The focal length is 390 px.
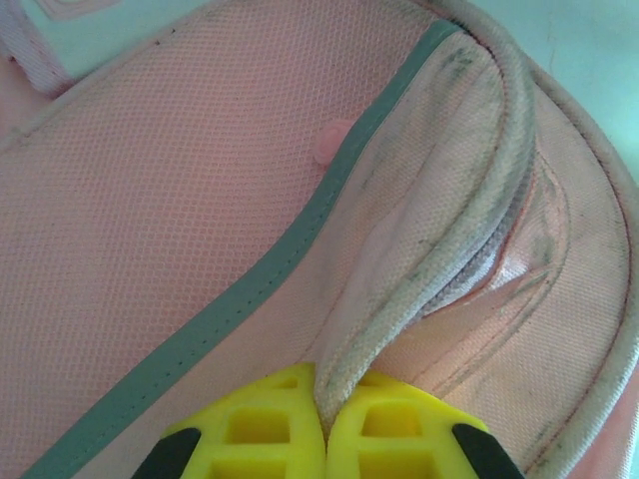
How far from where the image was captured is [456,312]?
0.089m

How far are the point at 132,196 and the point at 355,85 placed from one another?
0.259 feet

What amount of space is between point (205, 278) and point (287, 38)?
3.26 inches

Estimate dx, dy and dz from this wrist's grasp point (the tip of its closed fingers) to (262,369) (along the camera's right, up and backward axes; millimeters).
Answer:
(-17, 1, -8)

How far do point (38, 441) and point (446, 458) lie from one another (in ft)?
0.356

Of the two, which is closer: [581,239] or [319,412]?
[319,412]

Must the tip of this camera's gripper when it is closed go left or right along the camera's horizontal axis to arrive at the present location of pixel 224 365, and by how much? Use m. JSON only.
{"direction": "left", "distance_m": 0.027}

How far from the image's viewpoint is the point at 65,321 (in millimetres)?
113

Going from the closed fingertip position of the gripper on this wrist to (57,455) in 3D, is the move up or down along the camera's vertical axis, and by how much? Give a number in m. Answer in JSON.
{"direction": "down", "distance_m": 0.023}

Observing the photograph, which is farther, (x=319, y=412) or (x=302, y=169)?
(x=302, y=169)

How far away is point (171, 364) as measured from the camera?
0.107 m

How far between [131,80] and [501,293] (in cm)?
13.1

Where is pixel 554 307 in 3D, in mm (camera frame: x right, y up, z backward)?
(57, -17, -94)

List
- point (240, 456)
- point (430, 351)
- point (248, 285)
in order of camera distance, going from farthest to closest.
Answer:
point (248, 285), point (430, 351), point (240, 456)

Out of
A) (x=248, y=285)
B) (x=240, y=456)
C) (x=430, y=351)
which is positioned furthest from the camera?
(x=248, y=285)

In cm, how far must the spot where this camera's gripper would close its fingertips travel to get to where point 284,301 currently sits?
2.5

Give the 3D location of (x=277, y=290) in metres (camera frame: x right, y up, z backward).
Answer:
(-0.012, -0.015, -0.110)

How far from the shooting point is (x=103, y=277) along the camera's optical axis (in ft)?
0.383

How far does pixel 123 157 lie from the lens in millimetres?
126

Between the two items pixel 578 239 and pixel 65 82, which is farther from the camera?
pixel 65 82

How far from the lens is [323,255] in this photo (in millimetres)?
107

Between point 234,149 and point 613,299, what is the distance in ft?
0.371

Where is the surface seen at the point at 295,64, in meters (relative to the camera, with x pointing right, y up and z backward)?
(-0.008, 0.057, -0.129)

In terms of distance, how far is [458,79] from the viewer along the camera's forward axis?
92 millimetres

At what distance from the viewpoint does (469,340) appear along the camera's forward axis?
0.090 meters

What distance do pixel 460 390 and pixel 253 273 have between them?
6.3cm

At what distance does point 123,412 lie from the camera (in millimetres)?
105
